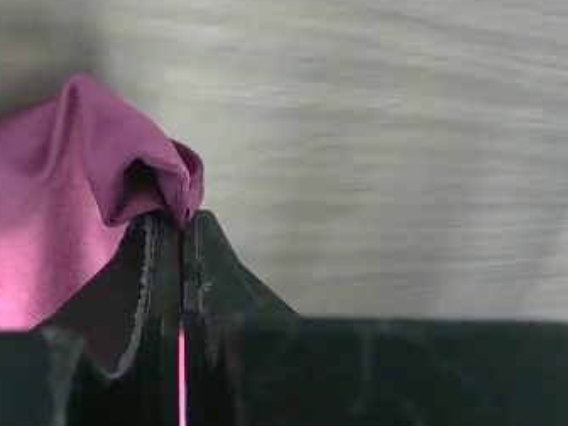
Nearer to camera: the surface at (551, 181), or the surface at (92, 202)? surface at (92, 202)
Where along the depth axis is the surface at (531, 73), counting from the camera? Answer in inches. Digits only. 9.4
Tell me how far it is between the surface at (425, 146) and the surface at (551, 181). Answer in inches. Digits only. 3.0
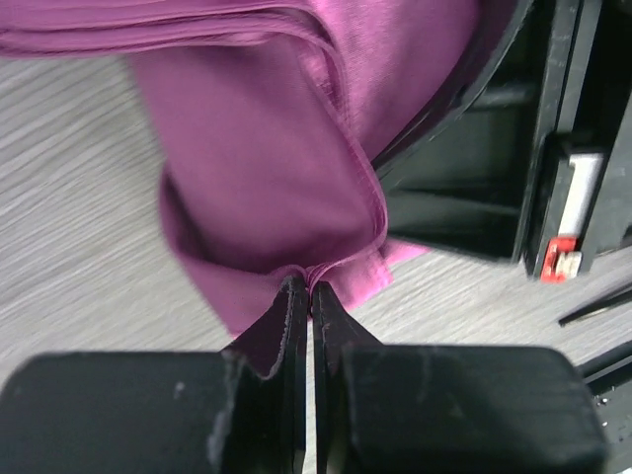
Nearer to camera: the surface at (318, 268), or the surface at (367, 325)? surface at (318, 268)
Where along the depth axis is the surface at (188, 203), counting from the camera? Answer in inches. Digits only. 6.7
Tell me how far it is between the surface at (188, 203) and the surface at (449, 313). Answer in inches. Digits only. 6.3
